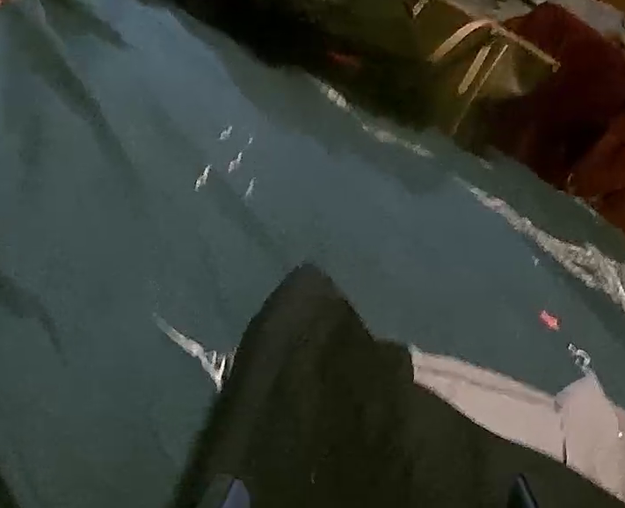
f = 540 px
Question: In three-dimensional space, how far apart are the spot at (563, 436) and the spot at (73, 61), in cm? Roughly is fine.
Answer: 45 centimetres

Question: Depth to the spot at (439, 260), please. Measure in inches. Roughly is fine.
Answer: 18 inches

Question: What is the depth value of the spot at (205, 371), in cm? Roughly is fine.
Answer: 22 centimetres

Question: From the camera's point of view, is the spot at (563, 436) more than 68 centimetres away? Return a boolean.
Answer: False

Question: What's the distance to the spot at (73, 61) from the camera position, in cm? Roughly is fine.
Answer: 38 centimetres

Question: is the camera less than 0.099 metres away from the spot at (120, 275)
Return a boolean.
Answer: False

